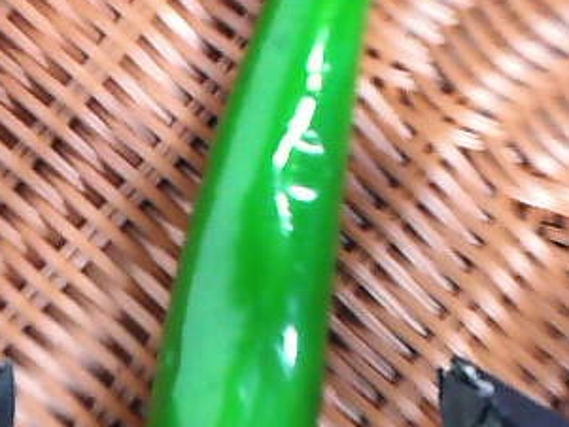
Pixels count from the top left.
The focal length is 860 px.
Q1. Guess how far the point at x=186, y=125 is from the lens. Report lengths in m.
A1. 0.175m

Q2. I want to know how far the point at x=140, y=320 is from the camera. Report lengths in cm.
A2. 17.1cm

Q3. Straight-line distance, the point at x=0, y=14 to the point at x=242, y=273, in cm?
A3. 7.8cm

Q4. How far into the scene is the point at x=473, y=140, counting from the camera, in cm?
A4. 17.6cm

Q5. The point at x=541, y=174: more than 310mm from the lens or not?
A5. no

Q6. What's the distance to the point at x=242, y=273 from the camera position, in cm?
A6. 14.3cm

